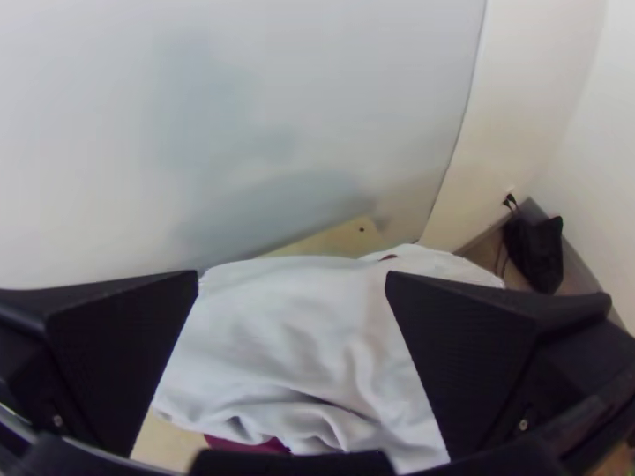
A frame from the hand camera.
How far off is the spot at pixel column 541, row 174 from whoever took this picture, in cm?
Approximately 121.0 cm
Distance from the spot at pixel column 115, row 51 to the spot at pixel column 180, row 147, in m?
Approximately 0.139 m
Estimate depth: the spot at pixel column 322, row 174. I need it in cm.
Approximately 46.2 cm
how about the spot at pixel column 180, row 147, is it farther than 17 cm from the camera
Yes
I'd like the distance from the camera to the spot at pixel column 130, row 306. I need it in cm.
Approximately 6.2 cm
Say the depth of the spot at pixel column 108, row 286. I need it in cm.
Approximately 6.0 cm
